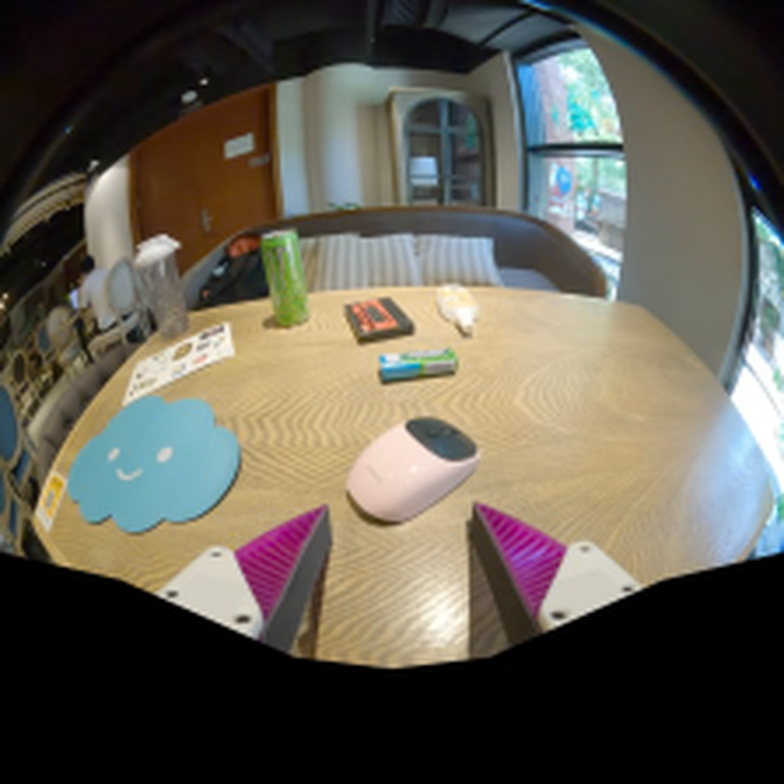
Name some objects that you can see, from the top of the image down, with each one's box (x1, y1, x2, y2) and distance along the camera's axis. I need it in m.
brown sofa: [182, 206, 606, 308]; 1.287 m
green can: [259, 231, 308, 326]; 0.394 m
striped cushion: [298, 231, 357, 290]; 1.270 m
clear plastic pitcher: [136, 234, 189, 340]; 0.391 m
striped cushion: [416, 234, 504, 287]; 1.179 m
striped cushion: [304, 234, 424, 290]; 1.160 m
white plastic bottle: [438, 284, 480, 336]; 0.436 m
black and red box: [346, 298, 413, 343]; 0.431 m
pink computer mouse: [346, 416, 480, 522]; 0.211 m

